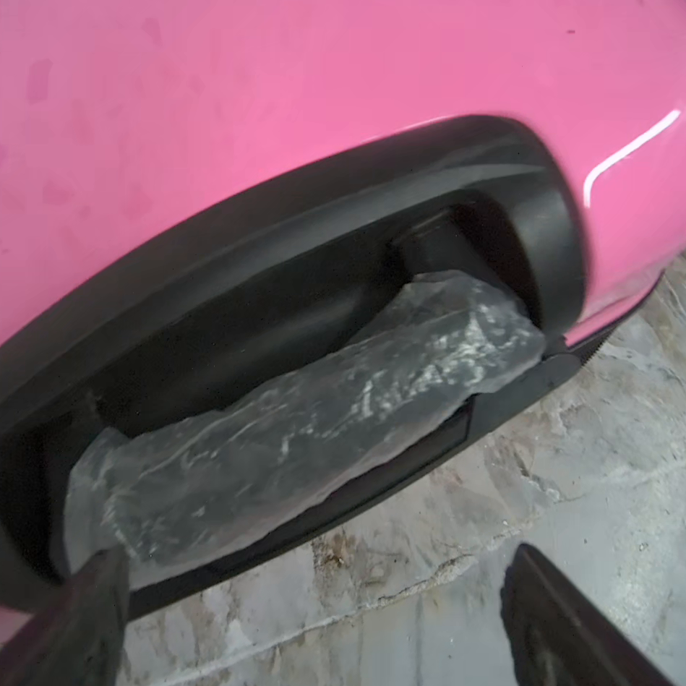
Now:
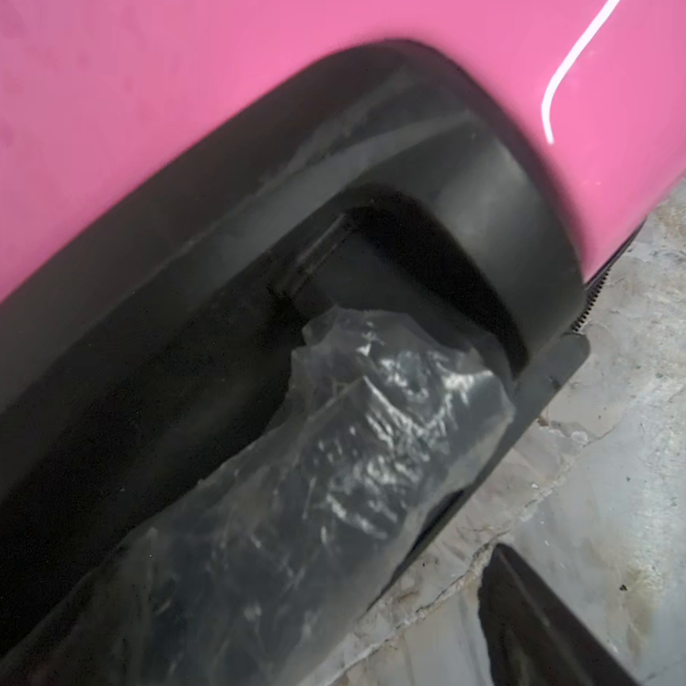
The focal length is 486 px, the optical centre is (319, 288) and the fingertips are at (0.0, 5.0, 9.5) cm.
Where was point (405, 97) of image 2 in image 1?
[509, 148]
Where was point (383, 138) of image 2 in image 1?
[491, 166]
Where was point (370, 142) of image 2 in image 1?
[483, 166]
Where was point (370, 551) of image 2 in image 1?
[440, 406]
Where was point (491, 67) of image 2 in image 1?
[560, 148]
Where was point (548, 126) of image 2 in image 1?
[587, 196]
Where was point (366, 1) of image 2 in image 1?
[495, 99]
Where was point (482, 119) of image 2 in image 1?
[550, 173]
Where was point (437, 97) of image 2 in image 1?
[527, 154]
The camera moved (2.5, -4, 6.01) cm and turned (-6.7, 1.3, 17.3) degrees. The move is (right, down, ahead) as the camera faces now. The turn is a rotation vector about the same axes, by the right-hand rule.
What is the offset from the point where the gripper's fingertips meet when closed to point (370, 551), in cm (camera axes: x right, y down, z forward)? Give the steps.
Same point in image 1: (440, 406)
Lens distortion: small
Without the rotation = (440, 406) rotated by (6.7, -1.3, -17.3) degrees = (447, 309)
Shift in y = 309 - 551 = -242 px
Pixels from centre = 309 - 288 = 21 px
Depth = (focal length · move down - pixels from centre · move ahead) / shift = (486 · (-4) - 21 · 6.01) / (-242) = (-1944 - 126.21) / (-242) = -2070.21 / (-242) = 8.6 cm
Right of the camera ≈ 0.9 cm
Down from the camera ≈ 4.3 cm
Offset = (right, down, depth) - fingertips = (0.9, 4.3, 8.6) - (0.0, 5.0, 9.5) = (0.9, -0.7, -0.9) cm
Between the fingers? maybe
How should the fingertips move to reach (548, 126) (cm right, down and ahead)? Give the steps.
Same point in image 1: (587, 196)
Lens distortion: small
Without the rotation = (587, 196) rotated by (6.7, -1.3, -17.3) degrees = (534, 61)
Shift in y = 61 - 126 = -65 px
Pixels from centre = 61 - 288 = -227 px
Depth = (focal length · move down - pixels from centre · move ahead) / shift = (486 · (-4) - (-227) · 6.01) / (-65) = (-1944 - (-1364.27)) / (-65) = -579.73 / (-65) = 8.9 cm
Right of the camera ≈ 4.2 cm
Down from the camera ≈ -2.8 cm
Offset = (right, down, depth) - fingertips = (4.2, -2.8, 8.9) - (0.0, 5.0, 9.5) = (4.2, -7.8, -0.6) cm
Between the fingers? no
